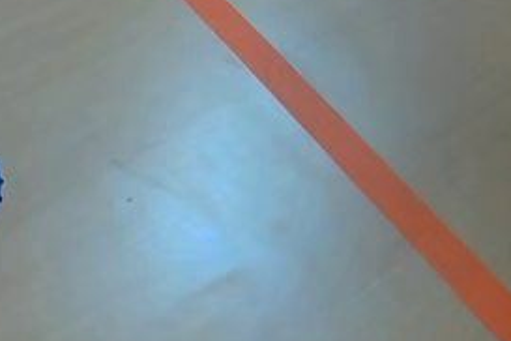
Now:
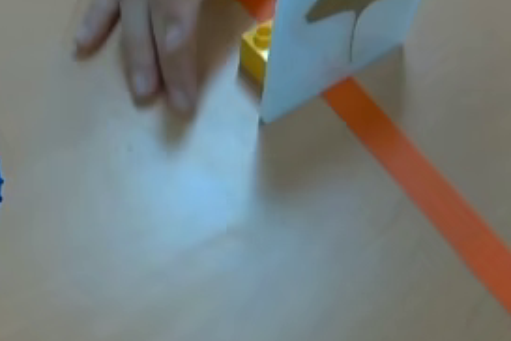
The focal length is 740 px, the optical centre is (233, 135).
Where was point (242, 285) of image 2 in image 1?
[243, 329]
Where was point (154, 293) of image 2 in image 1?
[157, 339]
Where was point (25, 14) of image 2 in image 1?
[25, 69]
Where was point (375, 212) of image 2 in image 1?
[372, 252]
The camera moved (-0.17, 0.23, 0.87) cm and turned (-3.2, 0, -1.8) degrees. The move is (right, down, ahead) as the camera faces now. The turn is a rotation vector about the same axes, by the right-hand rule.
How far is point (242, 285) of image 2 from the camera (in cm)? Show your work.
Match in image 1: (243, 329)
Lens distortion: small
Corrected for the turn = (243, 329) rotated by (3.2, 0, 1.8) degrees = (237, 286)
Parallax in x = 237 - 242 = -5 px, too small to triangulate
Estimated depth ≈ 29.9 cm
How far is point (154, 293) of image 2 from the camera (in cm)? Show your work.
Match in image 1: (157, 339)
Lens distortion: small
Corrected for the turn = (157, 339) rotated by (3.2, 0, 1.8) degrees = (152, 293)
Parallax in x = 152 - 154 = -2 px, too small to triangulate
Estimated depth ≈ 29.5 cm
